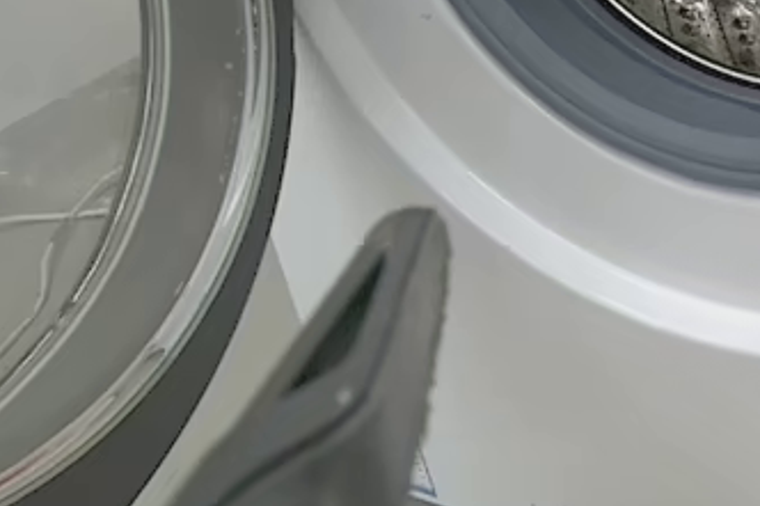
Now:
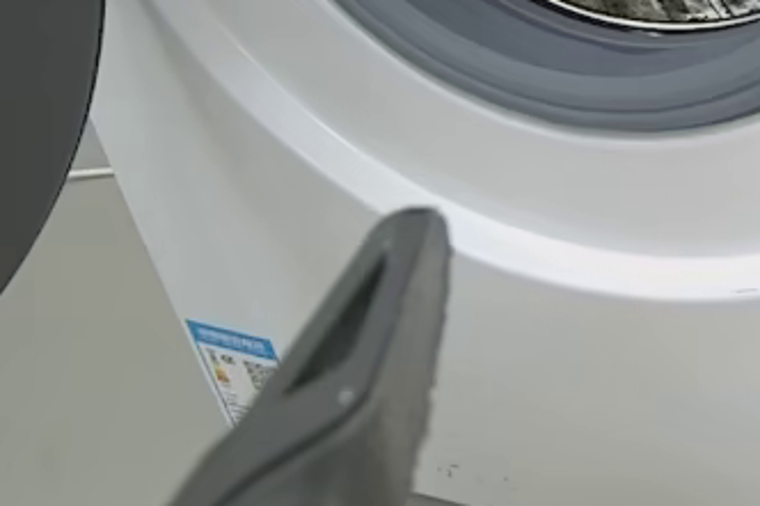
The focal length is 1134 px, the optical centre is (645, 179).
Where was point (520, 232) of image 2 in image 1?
[662, 288]
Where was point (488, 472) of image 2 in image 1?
out of view
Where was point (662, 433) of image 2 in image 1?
out of view
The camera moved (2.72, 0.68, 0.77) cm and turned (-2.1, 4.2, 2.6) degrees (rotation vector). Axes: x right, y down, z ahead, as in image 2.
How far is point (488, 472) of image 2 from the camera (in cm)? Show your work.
In image 1: out of view, so can't triangulate
Depth: about 67.0 cm
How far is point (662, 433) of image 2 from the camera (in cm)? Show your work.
In image 1: out of view, so can't triangulate
Depth: about 59.1 cm
